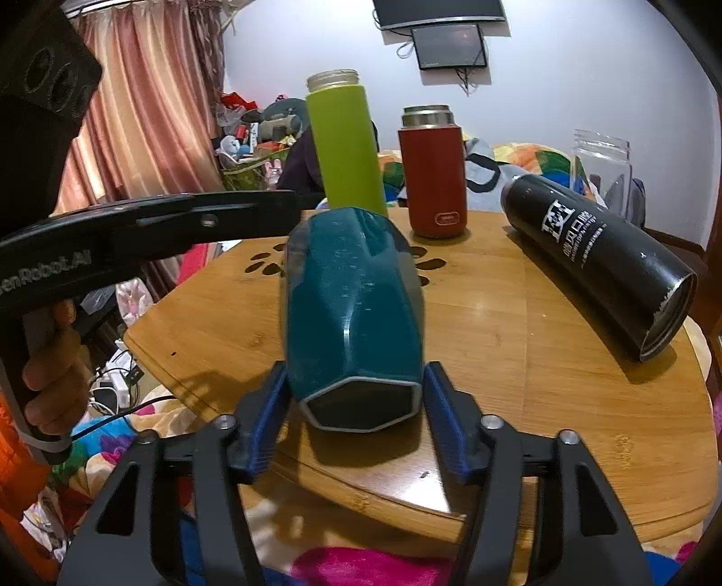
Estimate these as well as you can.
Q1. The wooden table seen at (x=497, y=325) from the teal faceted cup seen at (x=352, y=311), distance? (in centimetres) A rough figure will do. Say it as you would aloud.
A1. Eleven centimetres.

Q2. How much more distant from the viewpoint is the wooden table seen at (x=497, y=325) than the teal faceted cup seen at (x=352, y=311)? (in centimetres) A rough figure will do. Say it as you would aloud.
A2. Six centimetres.

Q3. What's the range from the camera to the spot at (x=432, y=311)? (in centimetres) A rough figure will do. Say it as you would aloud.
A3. Seventeen centimetres.

